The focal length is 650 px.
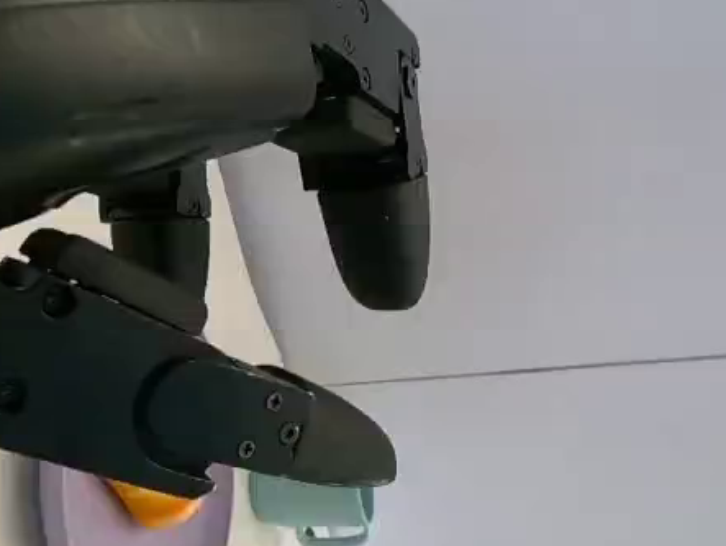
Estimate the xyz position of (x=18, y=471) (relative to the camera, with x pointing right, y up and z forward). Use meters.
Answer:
(-0.156, -0.091, 0.282)

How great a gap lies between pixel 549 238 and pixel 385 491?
35.9 centimetres

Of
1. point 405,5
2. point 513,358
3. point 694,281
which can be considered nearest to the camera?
point 405,5

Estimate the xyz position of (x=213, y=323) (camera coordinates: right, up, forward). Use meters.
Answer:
(-0.127, -0.043, 0.543)

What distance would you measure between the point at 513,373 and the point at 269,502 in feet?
0.90

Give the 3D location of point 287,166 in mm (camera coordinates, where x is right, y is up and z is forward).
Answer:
(-72, 102, 615)

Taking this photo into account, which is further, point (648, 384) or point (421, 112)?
point (648, 384)

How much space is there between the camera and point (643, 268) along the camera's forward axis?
1.953ft

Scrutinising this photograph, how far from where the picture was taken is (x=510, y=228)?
0.60m

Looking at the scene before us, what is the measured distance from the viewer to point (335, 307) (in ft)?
2.19

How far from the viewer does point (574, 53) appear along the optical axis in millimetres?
535

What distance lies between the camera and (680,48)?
52.2cm

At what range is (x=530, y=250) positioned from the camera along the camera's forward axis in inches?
23.86

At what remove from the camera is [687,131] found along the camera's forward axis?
54.5 cm

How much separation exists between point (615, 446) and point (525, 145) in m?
0.33

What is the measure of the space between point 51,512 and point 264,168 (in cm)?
40.7

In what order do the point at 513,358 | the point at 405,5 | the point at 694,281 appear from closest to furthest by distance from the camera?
the point at 405,5 → the point at 694,281 → the point at 513,358

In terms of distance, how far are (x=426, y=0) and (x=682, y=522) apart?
59.5 centimetres

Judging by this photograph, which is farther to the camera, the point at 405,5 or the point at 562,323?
the point at 562,323

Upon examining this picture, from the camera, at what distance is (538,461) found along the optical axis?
0.70 metres

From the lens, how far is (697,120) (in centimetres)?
54.0

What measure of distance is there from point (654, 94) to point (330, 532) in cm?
52.4

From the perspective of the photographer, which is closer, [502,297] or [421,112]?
[421,112]
